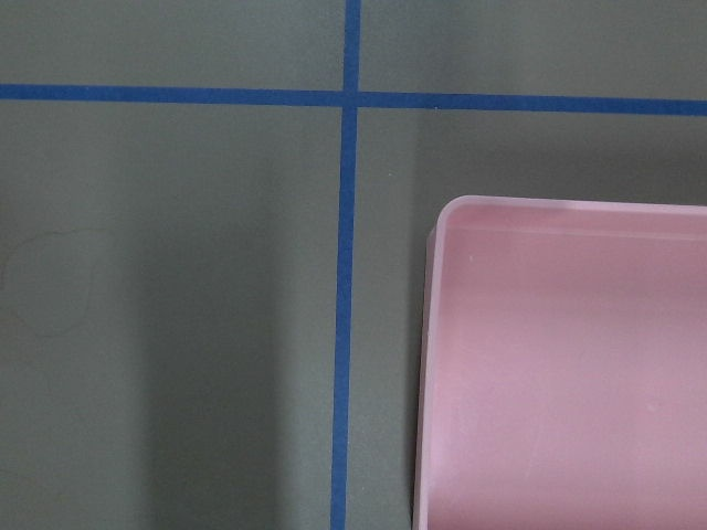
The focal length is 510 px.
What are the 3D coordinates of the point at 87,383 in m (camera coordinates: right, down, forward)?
(-0.178, 0.080, 0.341)

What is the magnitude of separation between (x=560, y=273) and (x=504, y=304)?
41 millimetres

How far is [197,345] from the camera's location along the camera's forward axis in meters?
0.339

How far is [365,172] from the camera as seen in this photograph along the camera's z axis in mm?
333

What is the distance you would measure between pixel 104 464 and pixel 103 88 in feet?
0.818

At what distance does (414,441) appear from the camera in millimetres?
339

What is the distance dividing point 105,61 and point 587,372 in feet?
1.225

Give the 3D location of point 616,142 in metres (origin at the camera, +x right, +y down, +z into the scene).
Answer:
(0.169, -0.078, 0.330)

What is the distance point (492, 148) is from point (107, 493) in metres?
0.344

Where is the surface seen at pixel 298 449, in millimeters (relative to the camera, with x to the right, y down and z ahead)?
(-37, 124, 340)

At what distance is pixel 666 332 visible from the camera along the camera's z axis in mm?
330

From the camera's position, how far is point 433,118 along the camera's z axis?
0.331 m

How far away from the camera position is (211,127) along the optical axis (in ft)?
1.092

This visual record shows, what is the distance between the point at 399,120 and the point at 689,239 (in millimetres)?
202

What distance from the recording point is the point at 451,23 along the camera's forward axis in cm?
32.8

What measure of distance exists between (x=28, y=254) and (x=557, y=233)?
1.139ft

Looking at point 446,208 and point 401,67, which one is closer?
point 446,208

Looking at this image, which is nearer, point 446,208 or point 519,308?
point 446,208

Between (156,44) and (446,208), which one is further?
(156,44)

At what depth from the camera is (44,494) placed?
0.344 m

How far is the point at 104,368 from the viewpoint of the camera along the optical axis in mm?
340
